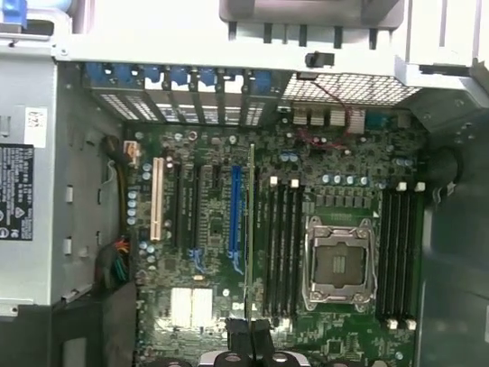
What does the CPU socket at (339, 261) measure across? I'd say 7.7 centimetres.
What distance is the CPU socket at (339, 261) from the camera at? Maybe 38.8 centimetres.
